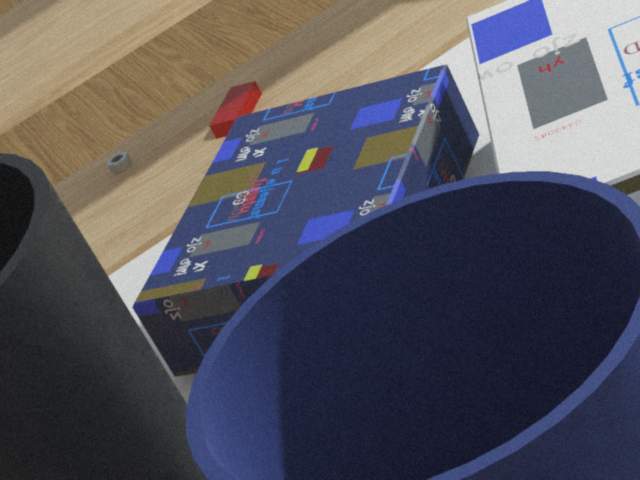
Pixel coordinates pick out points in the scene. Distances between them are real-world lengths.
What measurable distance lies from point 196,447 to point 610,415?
7.4 cm

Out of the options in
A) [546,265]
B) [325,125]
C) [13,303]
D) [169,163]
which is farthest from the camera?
[169,163]

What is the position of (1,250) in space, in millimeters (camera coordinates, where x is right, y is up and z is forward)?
(-67, -2, 360)

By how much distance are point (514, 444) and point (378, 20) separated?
4.503 ft

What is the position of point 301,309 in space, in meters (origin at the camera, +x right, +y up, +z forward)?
(-0.004, -0.014, 0.334)

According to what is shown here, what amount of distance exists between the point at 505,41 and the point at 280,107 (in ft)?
0.274

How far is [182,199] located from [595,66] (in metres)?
1.074

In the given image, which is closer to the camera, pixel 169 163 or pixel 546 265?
pixel 546 265

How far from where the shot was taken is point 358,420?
0.348 meters

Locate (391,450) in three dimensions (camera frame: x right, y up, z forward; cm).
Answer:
(1.5, -4.3, 35.4)

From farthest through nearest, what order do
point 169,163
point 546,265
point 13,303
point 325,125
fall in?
point 169,163, point 325,125, point 546,265, point 13,303

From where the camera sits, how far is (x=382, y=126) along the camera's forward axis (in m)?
0.475

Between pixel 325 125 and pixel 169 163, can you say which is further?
pixel 169 163

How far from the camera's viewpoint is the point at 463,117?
49.4 centimetres

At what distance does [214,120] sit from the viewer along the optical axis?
155.1 centimetres

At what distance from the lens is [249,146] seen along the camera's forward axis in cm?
50.2

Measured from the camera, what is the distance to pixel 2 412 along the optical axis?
29.5cm

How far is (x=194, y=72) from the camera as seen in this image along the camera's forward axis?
104.48 inches

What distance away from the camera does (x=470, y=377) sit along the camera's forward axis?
0.354 metres

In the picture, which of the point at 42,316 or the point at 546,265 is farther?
the point at 546,265

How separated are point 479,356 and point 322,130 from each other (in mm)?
152

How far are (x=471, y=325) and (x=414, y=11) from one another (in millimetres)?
1268

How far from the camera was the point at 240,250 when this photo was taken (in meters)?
0.453
